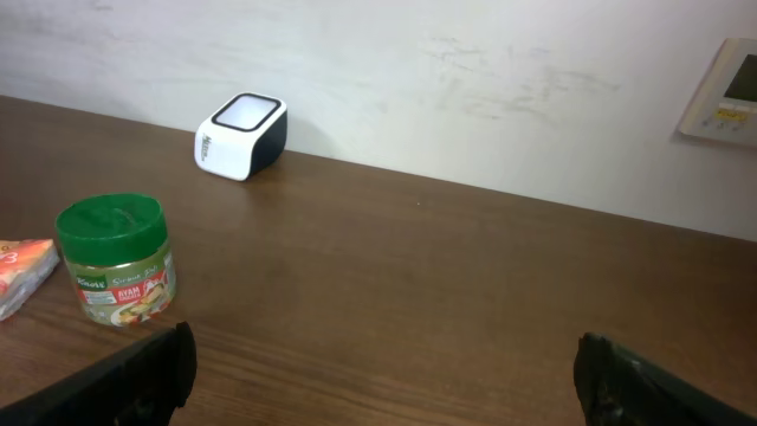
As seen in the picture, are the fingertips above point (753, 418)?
Yes.

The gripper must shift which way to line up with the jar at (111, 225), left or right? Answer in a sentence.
The side of the gripper that the jar at (111, 225) is on is the left.

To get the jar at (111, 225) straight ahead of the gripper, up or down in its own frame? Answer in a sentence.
In the gripper's frame, the vertical direction toward the jar at (111, 225) is down.

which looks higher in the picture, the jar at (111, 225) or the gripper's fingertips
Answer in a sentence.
The jar at (111, 225) is higher in the picture.

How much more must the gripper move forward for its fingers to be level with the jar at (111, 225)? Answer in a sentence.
Only counting the approach direction, the jar at (111, 225) is forward of the fingertip plane by 0.166 meters.

